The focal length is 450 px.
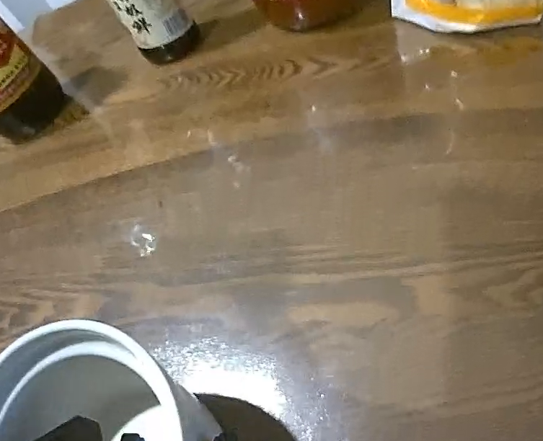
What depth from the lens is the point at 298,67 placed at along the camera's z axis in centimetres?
25.7

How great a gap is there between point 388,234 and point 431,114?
0.251 ft

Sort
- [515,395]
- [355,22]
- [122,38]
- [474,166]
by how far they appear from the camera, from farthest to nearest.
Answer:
[122,38], [355,22], [474,166], [515,395]

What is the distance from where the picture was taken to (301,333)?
6.54 inches

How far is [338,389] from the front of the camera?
0.150 m

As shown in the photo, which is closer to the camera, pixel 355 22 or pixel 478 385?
pixel 478 385

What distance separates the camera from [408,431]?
0.136 meters

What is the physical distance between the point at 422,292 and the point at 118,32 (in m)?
0.331

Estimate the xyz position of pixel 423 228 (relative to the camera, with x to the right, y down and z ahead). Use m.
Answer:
(0.064, 0.001, 0.179)

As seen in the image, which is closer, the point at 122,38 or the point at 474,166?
the point at 474,166

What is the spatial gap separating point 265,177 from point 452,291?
0.331 feet

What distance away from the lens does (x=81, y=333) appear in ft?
0.378

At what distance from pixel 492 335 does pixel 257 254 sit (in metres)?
0.103

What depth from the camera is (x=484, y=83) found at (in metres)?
0.218

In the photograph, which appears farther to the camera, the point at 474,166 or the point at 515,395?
the point at 474,166

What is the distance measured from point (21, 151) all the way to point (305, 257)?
9.36 inches

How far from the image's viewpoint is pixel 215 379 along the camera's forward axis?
0.163 metres

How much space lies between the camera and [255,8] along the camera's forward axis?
31.2 centimetres

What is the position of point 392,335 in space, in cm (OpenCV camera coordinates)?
(4.6, 4.0, 15.7)

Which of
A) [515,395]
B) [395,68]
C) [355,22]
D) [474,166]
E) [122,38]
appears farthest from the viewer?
[122,38]

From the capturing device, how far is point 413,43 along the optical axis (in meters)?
0.248

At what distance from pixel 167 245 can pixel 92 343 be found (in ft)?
0.299

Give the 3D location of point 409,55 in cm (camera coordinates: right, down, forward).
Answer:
(8.3, -9.9, 24.2)
